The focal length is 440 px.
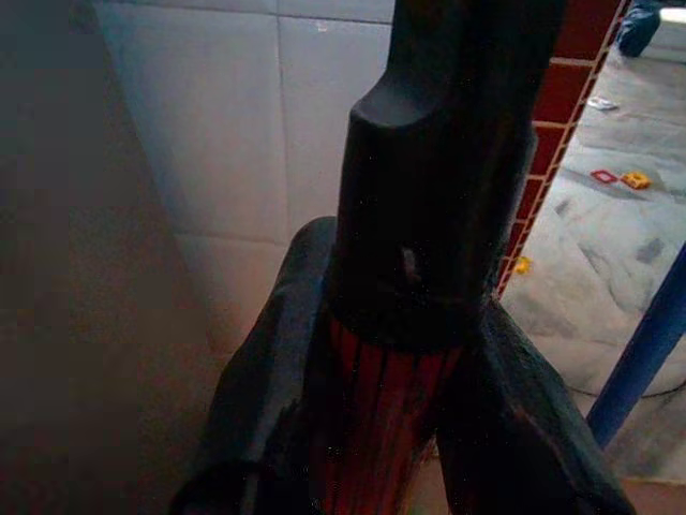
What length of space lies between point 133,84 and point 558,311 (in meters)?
1.021

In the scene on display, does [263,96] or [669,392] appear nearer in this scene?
[263,96]

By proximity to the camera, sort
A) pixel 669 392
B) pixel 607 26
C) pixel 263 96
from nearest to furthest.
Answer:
1. pixel 607 26
2. pixel 263 96
3. pixel 669 392

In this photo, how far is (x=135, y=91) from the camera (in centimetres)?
36.9

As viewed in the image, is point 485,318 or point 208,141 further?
point 208,141

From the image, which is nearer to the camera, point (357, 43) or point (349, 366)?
point (349, 366)

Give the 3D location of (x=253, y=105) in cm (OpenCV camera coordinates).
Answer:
(-7.9, -12.5, 36.6)

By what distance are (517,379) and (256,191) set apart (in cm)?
39.4

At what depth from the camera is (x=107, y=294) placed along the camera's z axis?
0.305 meters

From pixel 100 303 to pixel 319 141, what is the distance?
0.213m

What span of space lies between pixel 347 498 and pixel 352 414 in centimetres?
2.4

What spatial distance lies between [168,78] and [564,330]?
98.4 cm

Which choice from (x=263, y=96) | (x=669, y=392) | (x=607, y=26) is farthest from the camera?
(x=669, y=392)

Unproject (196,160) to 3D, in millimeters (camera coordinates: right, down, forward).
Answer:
(-142, -89, 411)

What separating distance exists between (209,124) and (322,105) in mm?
103

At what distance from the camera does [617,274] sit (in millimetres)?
1173

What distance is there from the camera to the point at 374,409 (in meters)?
0.067

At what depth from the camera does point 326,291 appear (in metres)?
0.066

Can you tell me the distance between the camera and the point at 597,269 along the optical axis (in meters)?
1.183

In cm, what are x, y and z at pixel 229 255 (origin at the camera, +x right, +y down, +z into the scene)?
(-13.3, 0.1, 49.6)

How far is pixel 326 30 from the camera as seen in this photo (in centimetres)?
31.8

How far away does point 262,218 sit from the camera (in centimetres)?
45.3

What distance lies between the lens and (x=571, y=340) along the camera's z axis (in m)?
1.002
